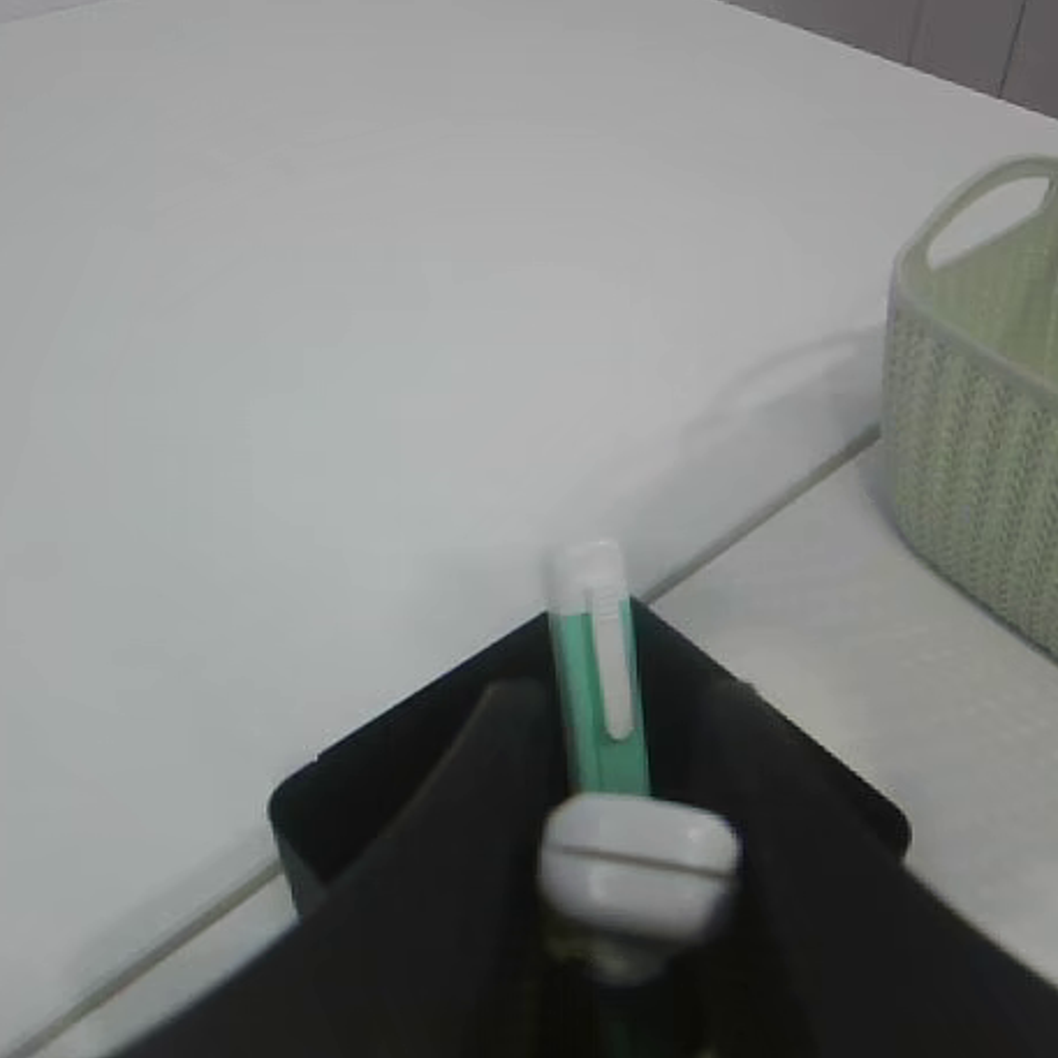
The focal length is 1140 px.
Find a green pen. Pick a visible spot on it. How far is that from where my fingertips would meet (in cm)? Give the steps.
Where the fingertips would meet: pixel (623, 766), depth ~ 12.0 cm
Green pen: pixel (591, 630), depth ~ 20.5 cm
Ahead = object depth - fingertip depth = 20.5 - 12.0 = 8.5 cm
Right of the fingertips ~ -0.4 cm
Down from the fingertips ~ -0.2 cm
Total distance = sqrt(ahead**2 + right**2 + down**2) = sqrt(8.5**2 + (-0.4)**2 + (-0.2)**2) = 8.5 cm
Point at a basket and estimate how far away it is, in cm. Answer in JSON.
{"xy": [1045, 353], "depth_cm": 41.8}
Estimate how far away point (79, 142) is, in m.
0.573
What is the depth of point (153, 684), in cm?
32.3
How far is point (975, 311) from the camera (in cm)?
38.0
